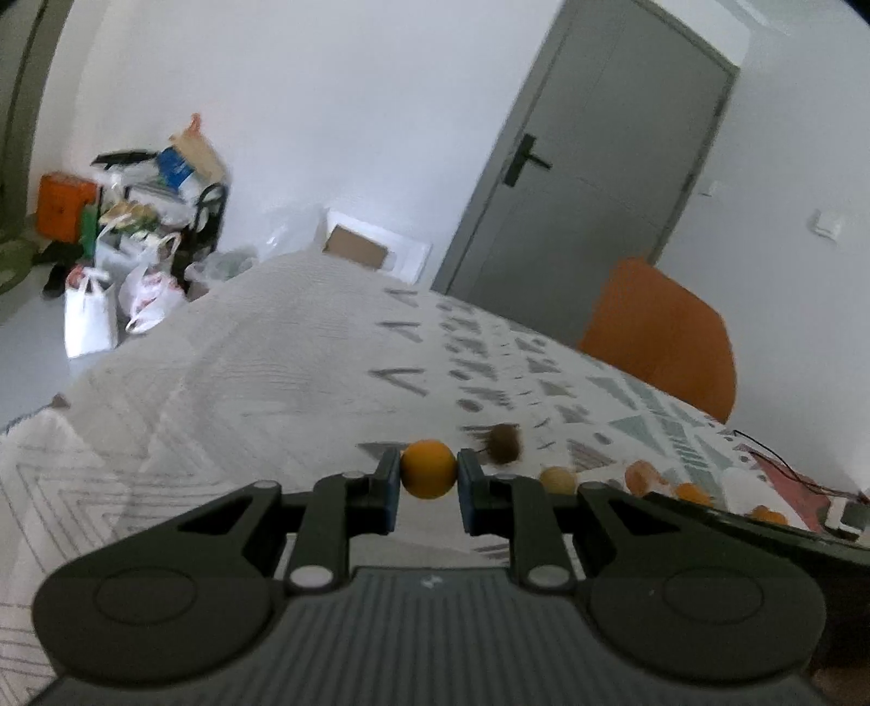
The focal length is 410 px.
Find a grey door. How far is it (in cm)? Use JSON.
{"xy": [586, 162], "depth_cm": 146.8}
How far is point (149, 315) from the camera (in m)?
1.151
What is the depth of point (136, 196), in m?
1.407
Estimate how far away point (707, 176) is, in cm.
137.2
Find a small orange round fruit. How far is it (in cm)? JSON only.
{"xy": [428, 474], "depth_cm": 13.3}
